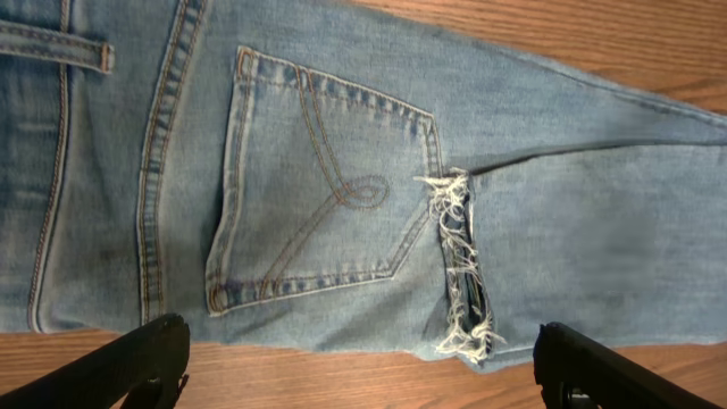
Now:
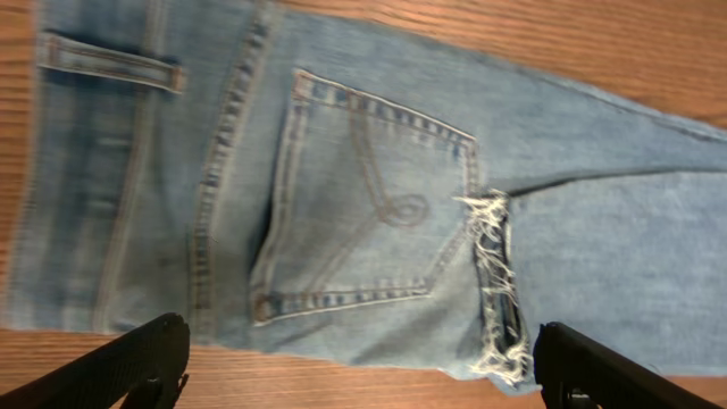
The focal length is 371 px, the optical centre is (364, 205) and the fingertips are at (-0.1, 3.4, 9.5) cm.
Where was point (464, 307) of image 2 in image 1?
[428, 288]
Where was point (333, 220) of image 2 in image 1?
[289, 205]
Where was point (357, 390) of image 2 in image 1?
[328, 375]
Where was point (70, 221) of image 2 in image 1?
out of view
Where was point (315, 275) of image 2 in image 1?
[273, 262]
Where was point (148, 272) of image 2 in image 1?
[89, 265]
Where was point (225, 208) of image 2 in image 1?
[171, 195]
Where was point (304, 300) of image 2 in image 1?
[264, 288]
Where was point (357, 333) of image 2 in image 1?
[320, 319]
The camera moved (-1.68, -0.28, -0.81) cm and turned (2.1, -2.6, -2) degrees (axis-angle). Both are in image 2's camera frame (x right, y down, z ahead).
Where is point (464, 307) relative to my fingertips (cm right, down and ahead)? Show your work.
Match in image 1: (428, 288)
Lens distortion: small
Corrected for the turn = (428, 288) rotated by (-2.1, 2.6, 2) degrees = (443, 306)
Disparity in x = 443 - 464 = -21 px
Pixels from centre = 443 - 364 = 79 px
Depth = (focal length × move right - pixels from centre × move ahead) / disparity = (371 × (-1.68) - 79 × (-0.81)) / (-21) = (-623.28 - (-63.99)) / (-21) = -559.29 / (-21) = 26.6 cm
Right of the camera = (x - centre x) × depth / focal length = (464 - 364) × 26.6 / 371 = 7.2 cm
Down from the camera = (y - centre y) × depth / focal length = (307 - 205) × 26.6 / 371 = 7.3 cm
From the fingertips = (right, down, depth) - fingertips = (7.2, 7.3, 26.6) - (-0.1, 3.4, 9.5) = (7.3, 3.9, 17.1) cm
Between the fingers? no
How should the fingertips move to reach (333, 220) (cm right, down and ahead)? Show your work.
Match in image 1: (289, 205)
Lens distortion: small
Corrected for the turn = (289, 205) rotated by (-2.1, 2.6, 2) degrees = (306, 216)
Disparity in x = 306 - 333 = -27 px
Pixels from centre = 306 - 364 = -58 px
Depth = (focal length × move right - pixels from centre × move ahead) / disparity = (371 × (-1.68) - (-58) × (-0.81)) / (-27) = (-623.28 - 46.98) / (-27) = -670.26 / (-27) = 24.8 cm
Right of the camera = (x - centre x) × depth / focal length = (333 - 364) × 24.8 / 371 = -2.1 cm
Down from the camera = (y - centre y) × depth / focal length = (220 - 205) × 24.8 / 371 = 1.0 cm
From the fingertips = (right, down, depth) - fingertips = (-2.1, 1.0, 24.8) - (-0.1, 3.4, 9.5) = (-2.0, -2.4, 15.3) cm
Between the fingers? no
